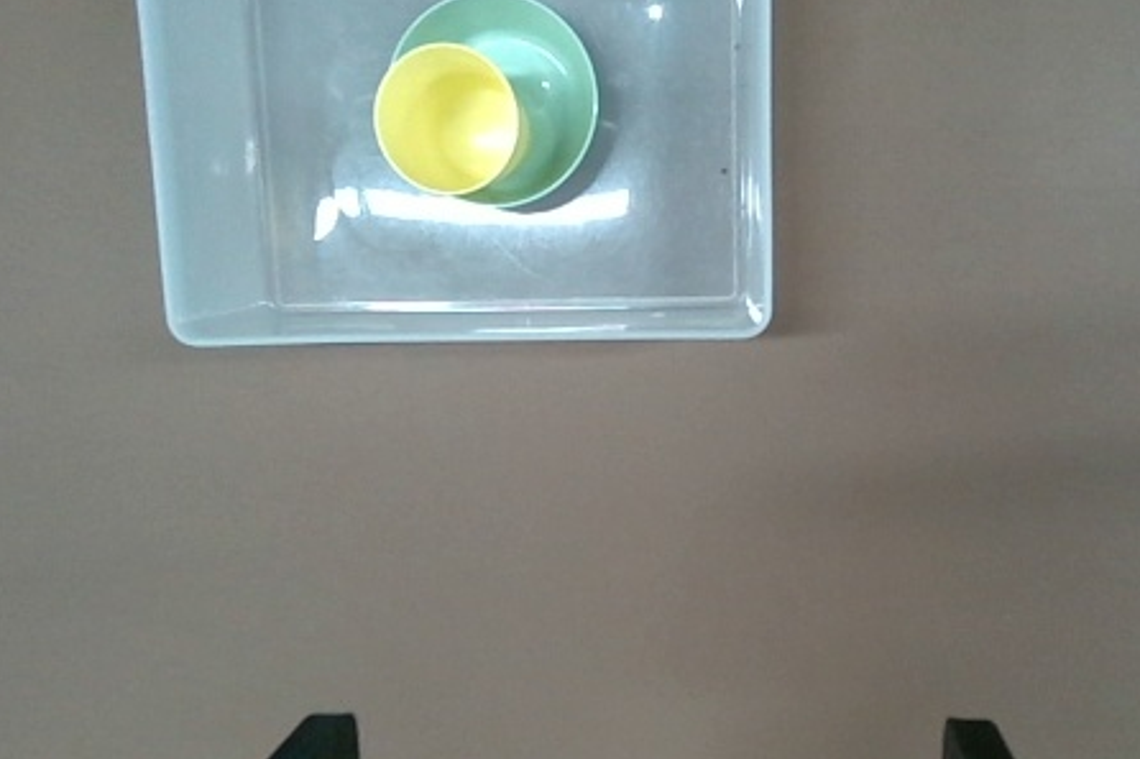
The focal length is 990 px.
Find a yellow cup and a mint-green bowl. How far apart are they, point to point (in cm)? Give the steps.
Yellow cup: pixel (446, 106), depth ≈ 53.9 cm
Mint-green bowl: pixel (520, 34), depth ≈ 58.8 cm
Difference across the image ≈ 6.5 cm
Depth difference = 58.8 − 53.9 = 4.9 cm
Total distance = √(difference across the image² + depth difference²) = √(6.5² + 4.9²) = 8.1 cm
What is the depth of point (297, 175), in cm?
60.8
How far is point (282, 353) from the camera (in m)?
0.62
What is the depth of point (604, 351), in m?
0.62
